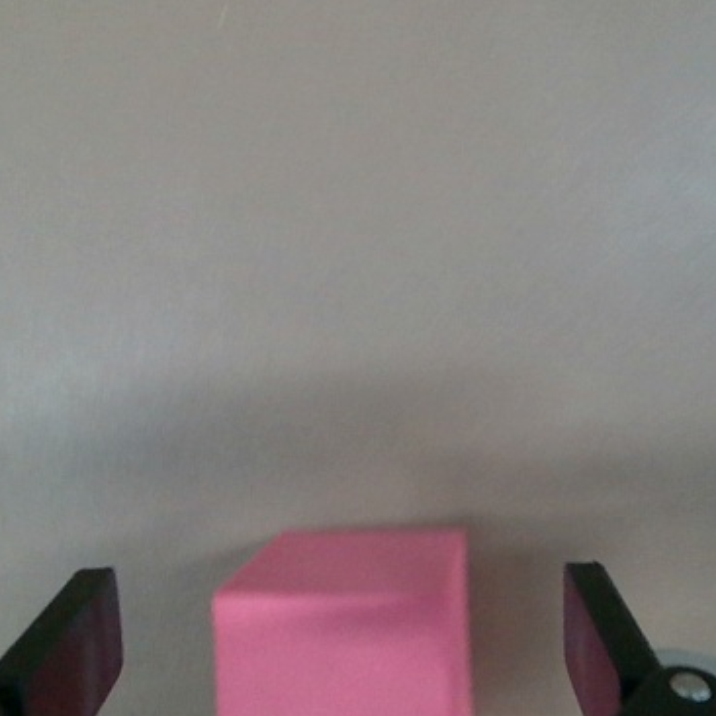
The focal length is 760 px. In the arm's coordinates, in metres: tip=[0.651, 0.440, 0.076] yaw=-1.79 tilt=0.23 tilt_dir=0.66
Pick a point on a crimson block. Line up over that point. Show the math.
Crimson block: at (345, 646)
Going straight down, the gripper lands at: (400, 498)
Error right in the image ≈ -0.003 m
Error up in the image ≈ -0.020 m
Image right, in the arm's axes = (cos(yaw), sin(yaw)) = (cos(-1.79), sin(-1.79)) = (-0.217, -0.976)
Image up, in the arm's axes = (-sin(yaw), cos(yaw)) = (0.976, -0.217)
Move = error right * image right + error up * image up = -0.003 * (-0.217, -0.976) + (-0.020) * (0.976, -0.217) = (-0.019, 0.007) m
Target = tip + move = (0.651, 0.440) + (-0.019, 0.007) = (0.632, 0.447) m
Length of the move = sqrt((-0.019)^2 + 0.007^2) = 0.02025 m
Already lined up (within 0.02 m)? 0.02025 >= 0.02, so no
